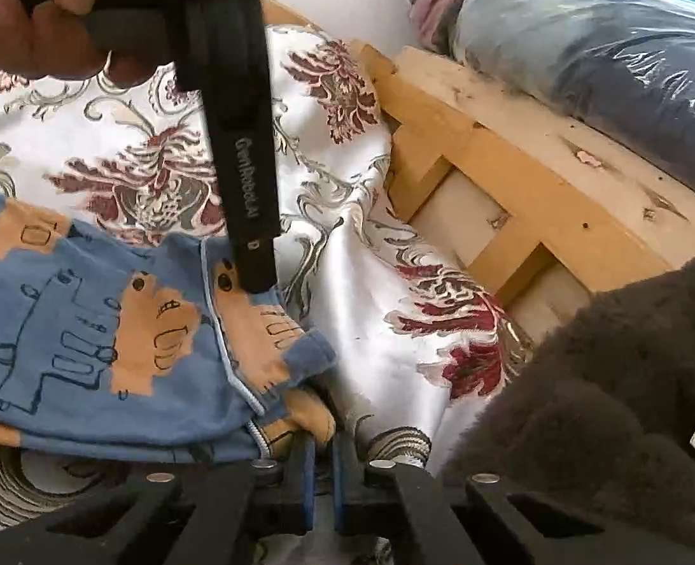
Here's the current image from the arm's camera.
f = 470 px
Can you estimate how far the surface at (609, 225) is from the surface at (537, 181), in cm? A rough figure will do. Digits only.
9
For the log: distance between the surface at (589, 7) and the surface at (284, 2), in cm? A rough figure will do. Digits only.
52
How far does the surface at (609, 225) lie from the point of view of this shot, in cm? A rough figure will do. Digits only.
32
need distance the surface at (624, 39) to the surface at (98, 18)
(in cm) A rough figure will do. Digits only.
40
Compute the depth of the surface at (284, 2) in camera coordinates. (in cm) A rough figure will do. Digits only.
70
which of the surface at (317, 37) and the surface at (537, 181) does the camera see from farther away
surface at (317, 37)
